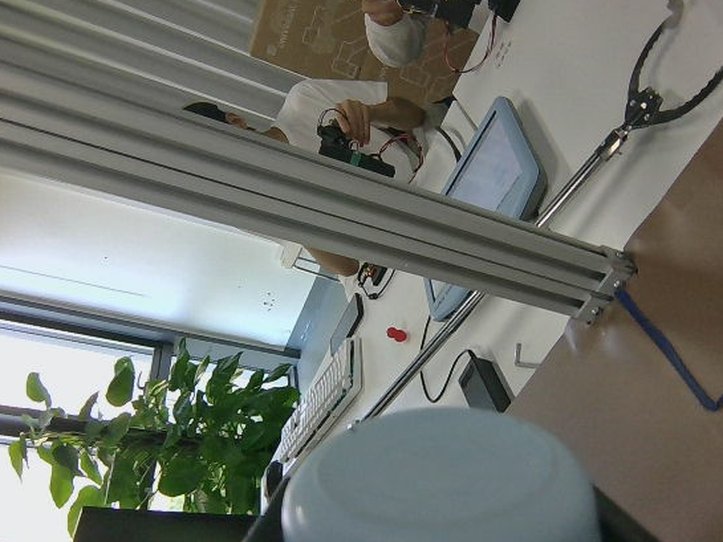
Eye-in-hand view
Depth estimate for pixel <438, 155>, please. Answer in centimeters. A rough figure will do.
Its depth is about 114 cm.
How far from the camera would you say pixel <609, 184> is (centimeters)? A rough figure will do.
69 cm from the camera.
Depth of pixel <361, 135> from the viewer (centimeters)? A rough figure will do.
Its depth is about 130 cm.
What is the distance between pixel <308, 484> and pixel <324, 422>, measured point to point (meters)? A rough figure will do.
~1.25 m
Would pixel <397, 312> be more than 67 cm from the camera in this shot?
Yes
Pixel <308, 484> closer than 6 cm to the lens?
No
